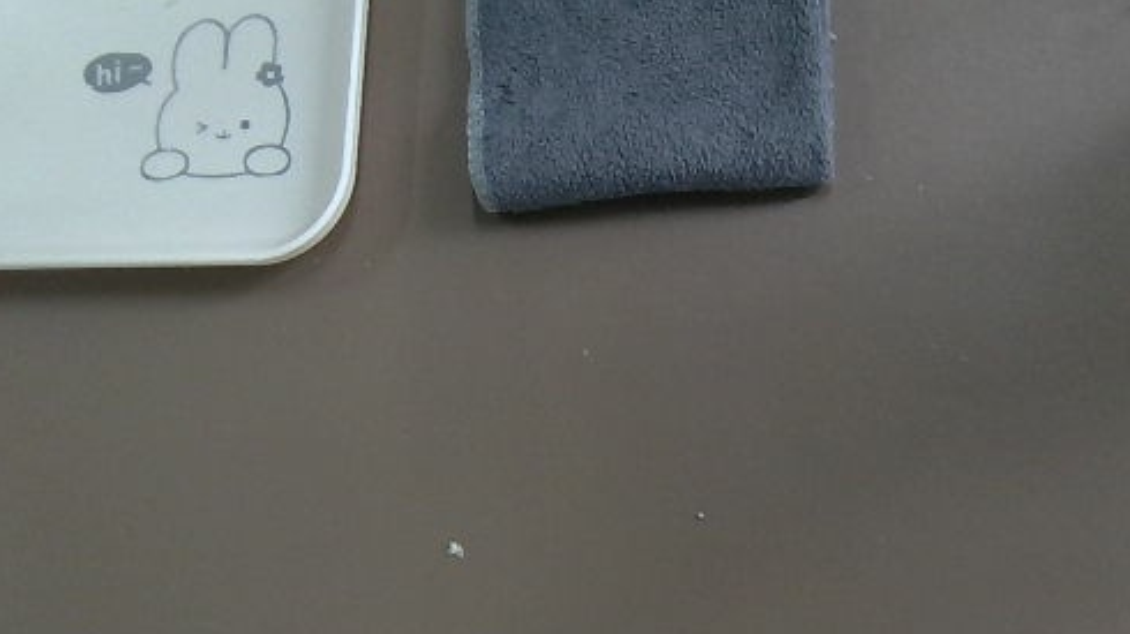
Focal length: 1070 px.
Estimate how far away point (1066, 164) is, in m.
0.345
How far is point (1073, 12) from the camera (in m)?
0.351
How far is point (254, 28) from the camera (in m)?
0.398
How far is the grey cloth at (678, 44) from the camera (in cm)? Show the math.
Physical size ≈ 12.5 cm
Endpoints: (469, 49), (829, 42)
Size in the image = √((829 - 469)² + (49 - 42)²) = 360 px
Distance = focal length × physical size / size in the image = 1070 × 12.5 / 360 = 37.2 cm
